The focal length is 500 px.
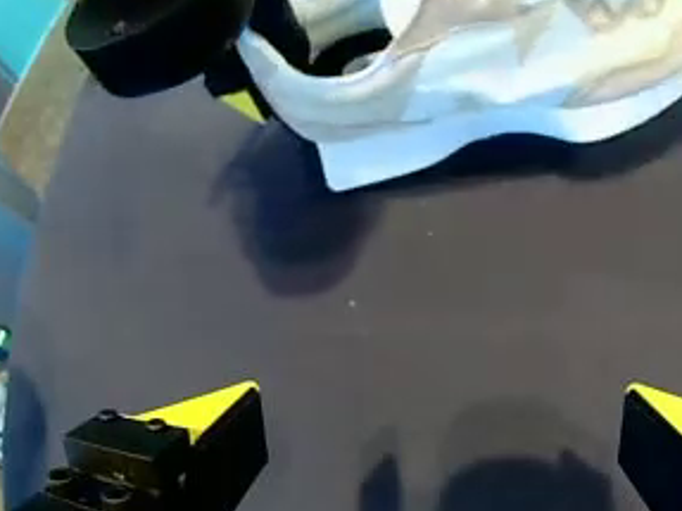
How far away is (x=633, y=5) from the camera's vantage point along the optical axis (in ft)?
0.629

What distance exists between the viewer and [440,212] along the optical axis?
288 millimetres

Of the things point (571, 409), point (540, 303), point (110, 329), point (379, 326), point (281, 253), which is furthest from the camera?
point (110, 329)

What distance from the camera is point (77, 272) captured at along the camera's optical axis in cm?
36.5

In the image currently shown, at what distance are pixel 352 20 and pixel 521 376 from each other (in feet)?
0.730

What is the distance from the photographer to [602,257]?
0.248m

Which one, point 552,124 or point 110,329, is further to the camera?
point 110,329

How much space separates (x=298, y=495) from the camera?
0.255 metres

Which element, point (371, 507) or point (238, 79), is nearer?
point (371, 507)

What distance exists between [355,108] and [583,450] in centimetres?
20.7

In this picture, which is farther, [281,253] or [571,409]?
[281,253]

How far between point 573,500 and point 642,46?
0.234 m

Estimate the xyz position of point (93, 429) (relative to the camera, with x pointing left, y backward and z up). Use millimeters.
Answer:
(49, -84, -33)

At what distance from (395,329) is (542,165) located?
0.430 feet

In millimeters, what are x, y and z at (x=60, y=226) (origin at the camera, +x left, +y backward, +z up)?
(249, -391, 19)

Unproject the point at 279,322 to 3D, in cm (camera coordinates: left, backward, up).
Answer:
(3.7, -29.5, -3.9)

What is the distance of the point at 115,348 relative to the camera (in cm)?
32.7

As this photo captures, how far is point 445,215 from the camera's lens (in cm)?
28.6

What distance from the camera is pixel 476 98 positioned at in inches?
8.92

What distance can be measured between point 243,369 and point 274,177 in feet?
0.421

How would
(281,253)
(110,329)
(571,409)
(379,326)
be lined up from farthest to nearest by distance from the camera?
1. (110,329)
2. (281,253)
3. (379,326)
4. (571,409)

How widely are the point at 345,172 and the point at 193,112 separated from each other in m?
0.167

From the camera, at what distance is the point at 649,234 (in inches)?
9.56
